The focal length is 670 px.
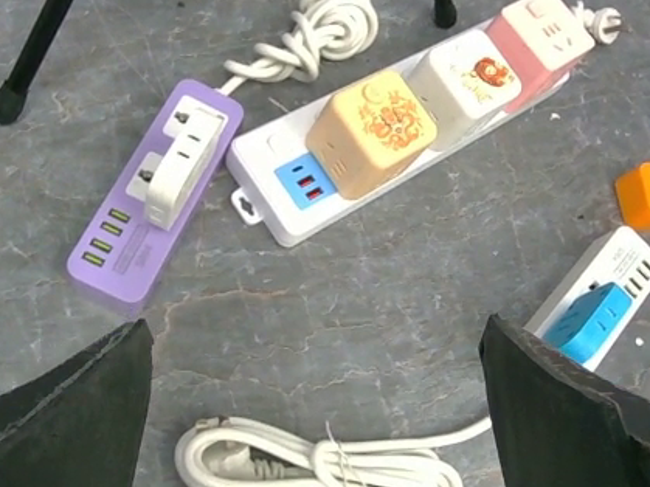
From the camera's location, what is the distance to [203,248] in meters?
0.44

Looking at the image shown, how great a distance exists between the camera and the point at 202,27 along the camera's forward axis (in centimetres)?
50.7

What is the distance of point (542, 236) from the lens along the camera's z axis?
0.53 m

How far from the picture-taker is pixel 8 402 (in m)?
0.10

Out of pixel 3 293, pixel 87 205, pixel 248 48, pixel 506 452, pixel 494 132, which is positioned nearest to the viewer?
pixel 506 452

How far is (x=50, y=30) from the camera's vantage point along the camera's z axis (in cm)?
39.8

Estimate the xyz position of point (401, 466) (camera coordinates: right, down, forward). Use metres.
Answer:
(0.046, 0.135, 0.405)

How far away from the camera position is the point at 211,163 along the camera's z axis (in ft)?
1.44

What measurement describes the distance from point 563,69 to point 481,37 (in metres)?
0.08

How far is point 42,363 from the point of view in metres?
0.39

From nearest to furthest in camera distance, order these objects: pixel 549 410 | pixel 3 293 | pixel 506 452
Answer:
pixel 549 410, pixel 506 452, pixel 3 293

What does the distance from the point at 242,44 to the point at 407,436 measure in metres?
0.31

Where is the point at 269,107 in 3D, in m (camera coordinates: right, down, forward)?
(-0.041, -0.100, 0.498)

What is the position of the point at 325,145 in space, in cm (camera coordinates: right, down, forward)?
(0.0, -6.4, 43.7)

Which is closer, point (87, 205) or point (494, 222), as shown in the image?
point (87, 205)

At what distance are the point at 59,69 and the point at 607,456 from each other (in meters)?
0.46

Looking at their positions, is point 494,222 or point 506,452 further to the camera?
point 494,222

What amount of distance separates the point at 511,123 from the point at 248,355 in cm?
30.1

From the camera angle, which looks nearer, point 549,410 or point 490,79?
point 549,410

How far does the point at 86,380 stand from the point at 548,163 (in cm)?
51.8

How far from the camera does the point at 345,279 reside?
46.7 centimetres

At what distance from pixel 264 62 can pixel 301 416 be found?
0.25 metres

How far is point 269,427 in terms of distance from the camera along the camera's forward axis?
39.6 cm
